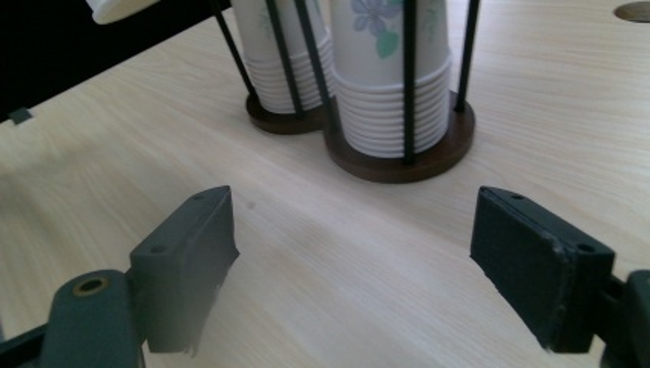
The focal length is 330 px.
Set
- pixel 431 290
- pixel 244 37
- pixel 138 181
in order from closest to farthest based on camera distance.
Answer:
1. pixel 431 290
2. pixel 244 37
3. pixel 138 181

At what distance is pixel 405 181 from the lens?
0.211 metres

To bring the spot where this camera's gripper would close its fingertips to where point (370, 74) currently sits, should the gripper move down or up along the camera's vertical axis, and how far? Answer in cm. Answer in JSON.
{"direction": "up", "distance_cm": 6.5}

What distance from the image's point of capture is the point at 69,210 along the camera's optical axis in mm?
263

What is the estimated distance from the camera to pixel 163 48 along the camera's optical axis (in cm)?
48.1

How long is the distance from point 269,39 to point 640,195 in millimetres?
239

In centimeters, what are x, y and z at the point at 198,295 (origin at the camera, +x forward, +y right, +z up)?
(7.2, -2.7, -2.4)

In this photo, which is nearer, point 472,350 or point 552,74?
point 472,350

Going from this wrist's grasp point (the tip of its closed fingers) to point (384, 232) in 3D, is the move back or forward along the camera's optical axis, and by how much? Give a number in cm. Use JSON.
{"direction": "forward", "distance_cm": 7.9}

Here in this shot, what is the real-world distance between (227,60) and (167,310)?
0.391 meters

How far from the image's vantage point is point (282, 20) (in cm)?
22.5

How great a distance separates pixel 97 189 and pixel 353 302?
237mm

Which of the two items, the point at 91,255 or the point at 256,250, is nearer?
the point at 256,250

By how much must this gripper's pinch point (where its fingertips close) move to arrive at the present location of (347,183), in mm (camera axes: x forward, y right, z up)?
(111, 6, 7)

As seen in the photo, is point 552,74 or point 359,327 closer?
point 359,327

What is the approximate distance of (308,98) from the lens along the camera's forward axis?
26.5 centimetres

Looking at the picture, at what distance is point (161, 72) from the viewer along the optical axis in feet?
1.375

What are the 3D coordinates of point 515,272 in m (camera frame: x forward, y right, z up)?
(0.079, 0.046, -0.021)

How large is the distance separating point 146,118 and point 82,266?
17.6 centimetres

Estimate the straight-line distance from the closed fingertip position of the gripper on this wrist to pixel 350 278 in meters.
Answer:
0.077

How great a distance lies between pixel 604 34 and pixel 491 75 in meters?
0.112

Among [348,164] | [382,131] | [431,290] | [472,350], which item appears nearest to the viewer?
[472,350]

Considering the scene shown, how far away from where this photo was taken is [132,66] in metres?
0.454

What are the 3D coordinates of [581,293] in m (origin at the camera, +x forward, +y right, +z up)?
(0.065, 0.050, -0.022)

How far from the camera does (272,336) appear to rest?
16.3 cm

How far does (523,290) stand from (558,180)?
14.8cm

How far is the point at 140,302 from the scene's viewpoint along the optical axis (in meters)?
0.066
